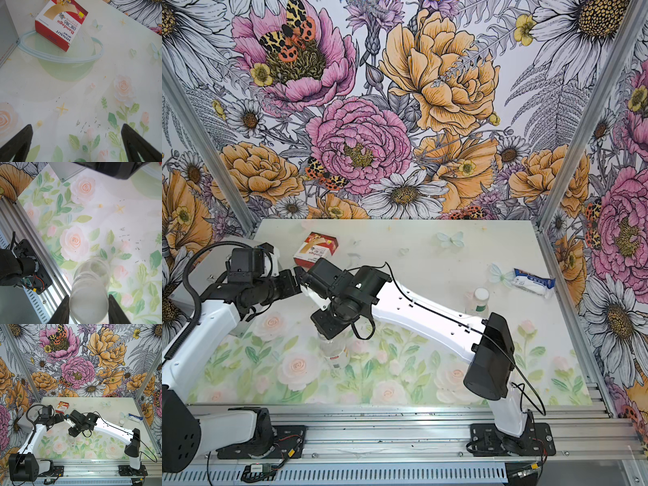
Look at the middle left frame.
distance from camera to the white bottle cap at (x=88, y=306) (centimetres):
9
